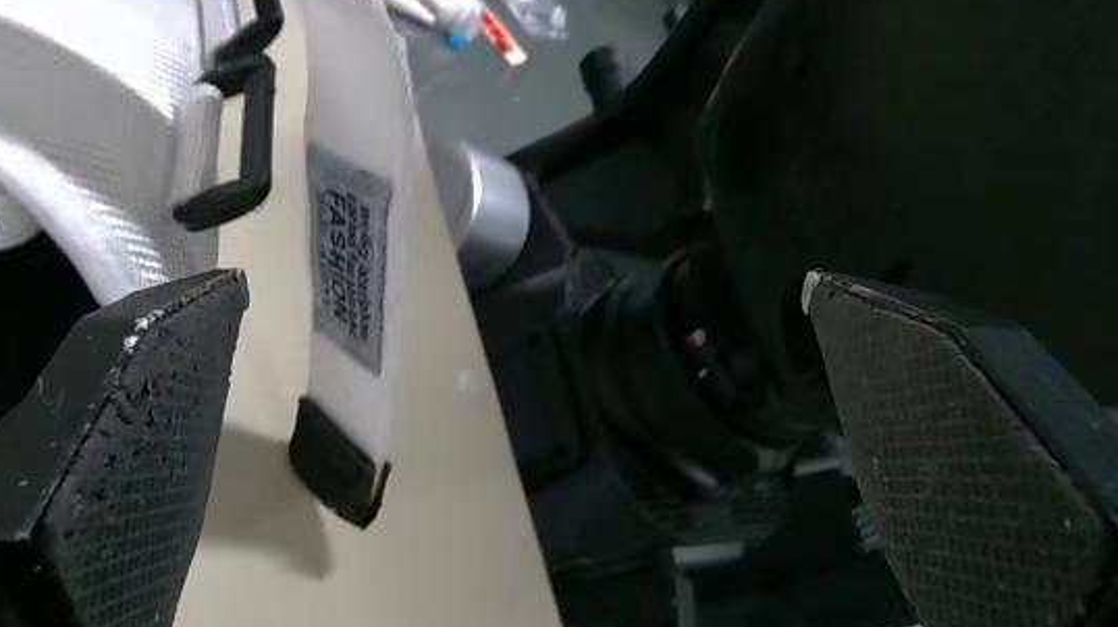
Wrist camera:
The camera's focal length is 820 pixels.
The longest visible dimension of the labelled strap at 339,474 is 2.3 centimetres.
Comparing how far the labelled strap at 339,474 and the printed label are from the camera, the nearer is the printed label.
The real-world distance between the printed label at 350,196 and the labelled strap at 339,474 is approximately 5.8 centimetres.
